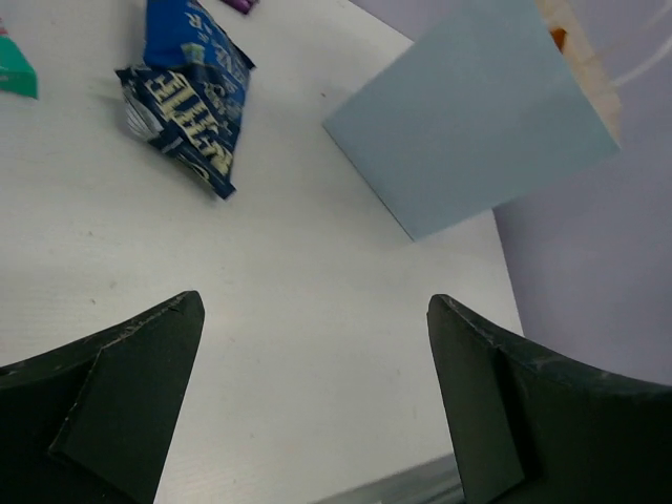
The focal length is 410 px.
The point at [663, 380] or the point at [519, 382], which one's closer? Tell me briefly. That would be the point at [519, 382].
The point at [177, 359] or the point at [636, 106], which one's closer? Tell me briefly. That would be the point at [177, 359].
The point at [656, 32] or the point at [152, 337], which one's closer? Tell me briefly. That would be the point at [152, 337].
